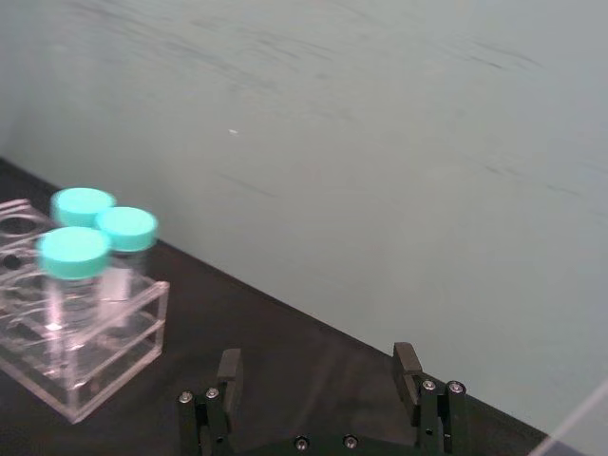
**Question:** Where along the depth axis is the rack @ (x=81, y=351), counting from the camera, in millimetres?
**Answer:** Roughly 227 mm

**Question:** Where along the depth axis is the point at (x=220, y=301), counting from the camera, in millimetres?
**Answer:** Roughly 377 mm

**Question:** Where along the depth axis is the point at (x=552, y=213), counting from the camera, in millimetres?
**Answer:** Roughly 512 mm

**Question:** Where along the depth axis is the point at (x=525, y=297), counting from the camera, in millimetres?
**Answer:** Roughly 575 mm

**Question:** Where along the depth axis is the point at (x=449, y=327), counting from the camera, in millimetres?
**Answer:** Roughly 651 mm

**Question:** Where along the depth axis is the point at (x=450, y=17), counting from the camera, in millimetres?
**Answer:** Roughly 471 mm

